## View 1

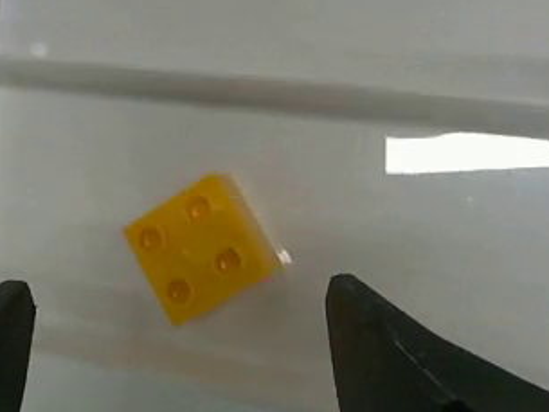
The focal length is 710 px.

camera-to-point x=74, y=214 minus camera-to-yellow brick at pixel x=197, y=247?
I'd say 0.029 meters.
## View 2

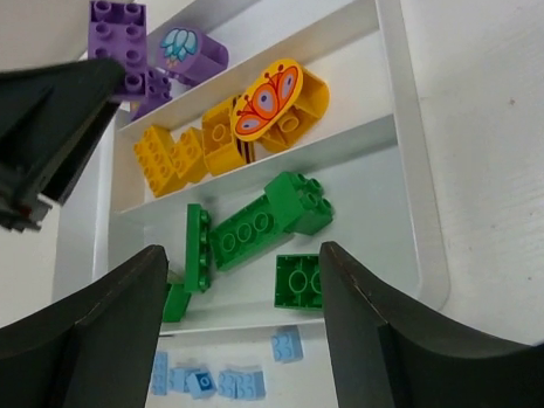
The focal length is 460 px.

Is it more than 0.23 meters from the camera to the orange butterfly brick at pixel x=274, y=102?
yep
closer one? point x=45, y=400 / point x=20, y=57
Point x=45, y=400, I think.
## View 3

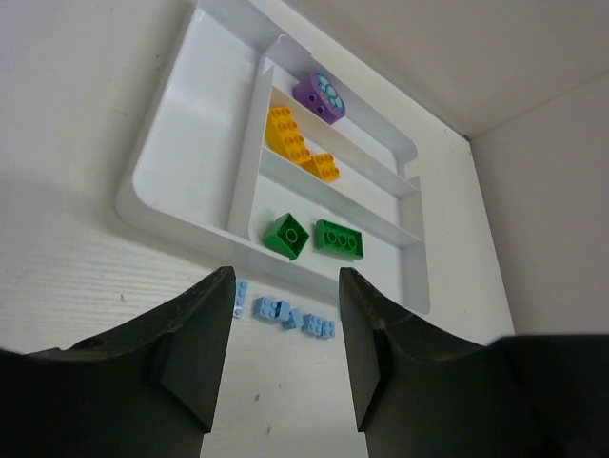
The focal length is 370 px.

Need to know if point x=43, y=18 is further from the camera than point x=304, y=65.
nope
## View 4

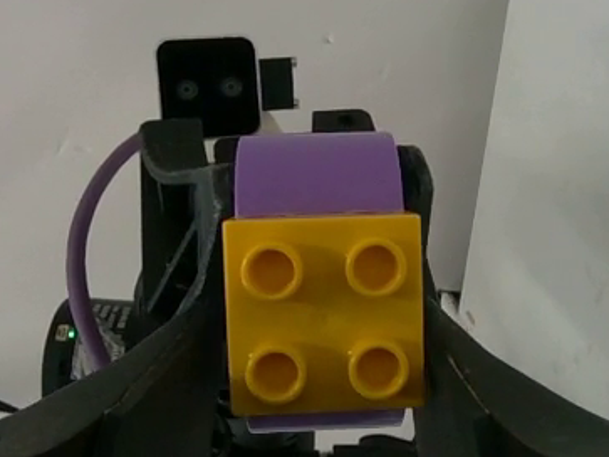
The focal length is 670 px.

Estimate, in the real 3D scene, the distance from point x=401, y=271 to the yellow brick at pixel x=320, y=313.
Approximately 0.016 meters.
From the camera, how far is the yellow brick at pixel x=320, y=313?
I'd say 0.114 meters.
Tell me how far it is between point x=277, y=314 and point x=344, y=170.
Around 0.031 meters.
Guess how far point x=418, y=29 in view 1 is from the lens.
0.203 meters or so.
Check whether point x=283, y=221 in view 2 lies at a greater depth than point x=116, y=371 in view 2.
yep
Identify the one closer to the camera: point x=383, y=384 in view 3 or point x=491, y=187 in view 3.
Going with point x=383, y=384 in view 3.
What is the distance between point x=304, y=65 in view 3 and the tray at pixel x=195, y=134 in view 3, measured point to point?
~0.182 meters
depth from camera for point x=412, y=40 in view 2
I'd say 0.280 meters.
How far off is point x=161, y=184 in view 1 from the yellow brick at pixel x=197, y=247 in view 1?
Around 0.033 meters, point to point.
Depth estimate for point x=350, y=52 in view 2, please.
0.306 meters.
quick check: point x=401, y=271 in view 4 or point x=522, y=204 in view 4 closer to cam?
Point x=401, y=271 in view 4 is closer.
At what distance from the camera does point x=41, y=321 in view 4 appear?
Close to 0.776 meters.
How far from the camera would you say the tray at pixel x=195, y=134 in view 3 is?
0.334 meters.
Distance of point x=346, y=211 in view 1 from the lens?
0.205 meters, roughly.
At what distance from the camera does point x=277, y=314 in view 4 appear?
0.115 meters, roughly.
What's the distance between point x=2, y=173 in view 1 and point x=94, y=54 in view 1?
They're about 0.049 meters apart.
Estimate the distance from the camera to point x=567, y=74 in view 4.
Somewhere near 0.468 meters.
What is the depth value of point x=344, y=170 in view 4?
I'd estimate 0.127 meters.
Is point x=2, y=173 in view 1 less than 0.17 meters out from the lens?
nope
